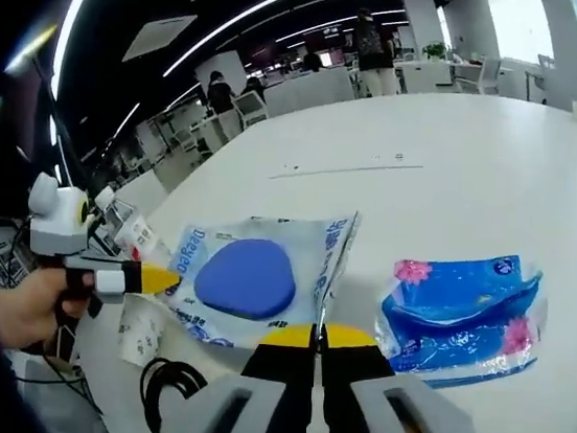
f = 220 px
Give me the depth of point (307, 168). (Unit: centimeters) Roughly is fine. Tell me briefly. Point (307, 168) lies at roughly 41 cm from the camera.
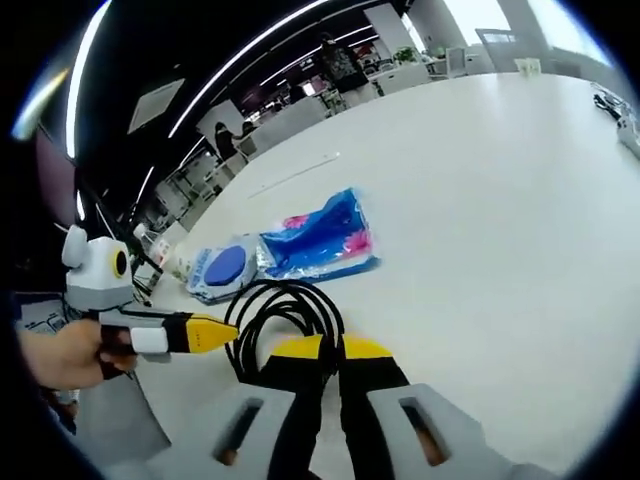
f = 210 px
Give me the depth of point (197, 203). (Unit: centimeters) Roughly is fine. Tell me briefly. Point (197, 203) lies at roughly 465 cm from the camera.
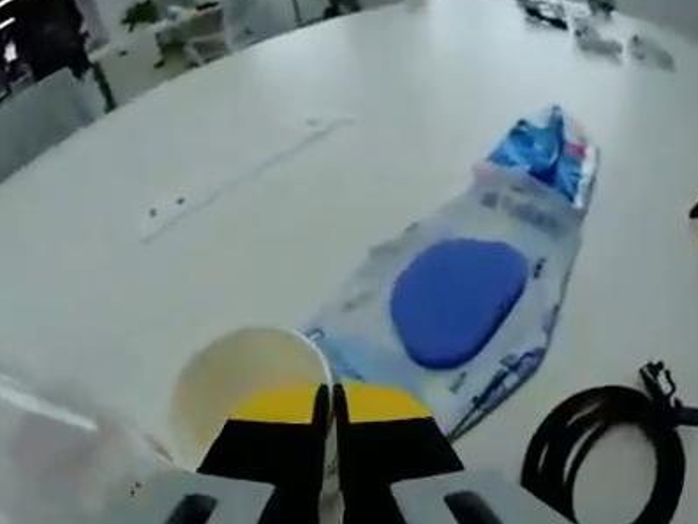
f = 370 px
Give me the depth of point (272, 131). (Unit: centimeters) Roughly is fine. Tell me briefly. Point (272, 131) lies at roughly 46 cm from the camera.
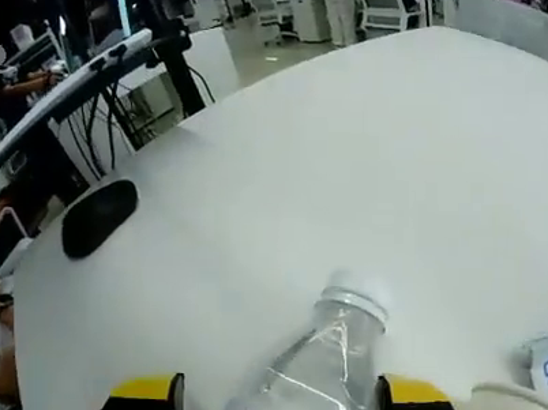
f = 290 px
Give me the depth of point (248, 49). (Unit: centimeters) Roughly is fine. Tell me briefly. Point (248, 49) lies at roughly 410 cm from the camera.
